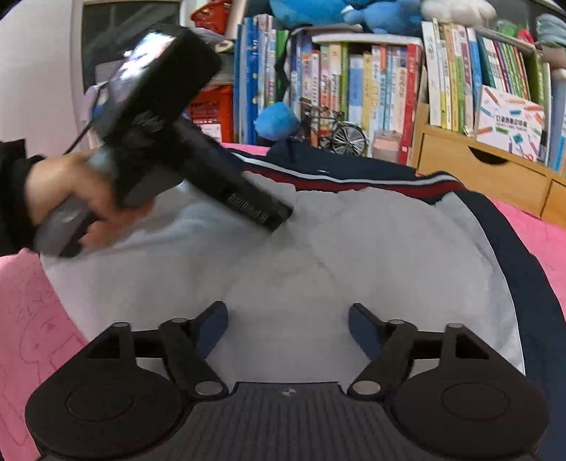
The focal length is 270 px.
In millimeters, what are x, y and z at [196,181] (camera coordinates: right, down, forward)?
(-52, -30, 158)

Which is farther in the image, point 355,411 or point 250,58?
point 250,58

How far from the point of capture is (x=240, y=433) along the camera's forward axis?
0.040m

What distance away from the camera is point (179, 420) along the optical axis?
0.137 ft

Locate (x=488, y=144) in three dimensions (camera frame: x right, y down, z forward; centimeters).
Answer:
(31.6, -13.9, 31.6)

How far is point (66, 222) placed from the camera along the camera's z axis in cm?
14.5

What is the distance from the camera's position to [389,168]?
0.315 m

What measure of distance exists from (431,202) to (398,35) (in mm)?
354

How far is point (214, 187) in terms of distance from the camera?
162mm

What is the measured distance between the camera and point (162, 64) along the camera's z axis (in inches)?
4.08

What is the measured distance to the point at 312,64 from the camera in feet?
1.440

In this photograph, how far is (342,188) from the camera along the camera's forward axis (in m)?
0.265

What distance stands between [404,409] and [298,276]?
0.116 m

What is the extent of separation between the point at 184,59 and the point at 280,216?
0.120 meters

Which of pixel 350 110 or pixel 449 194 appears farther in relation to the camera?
pixel 350 110

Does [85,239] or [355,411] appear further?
[85,239]

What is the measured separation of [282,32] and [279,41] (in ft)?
0.071

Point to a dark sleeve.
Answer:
[12,192]
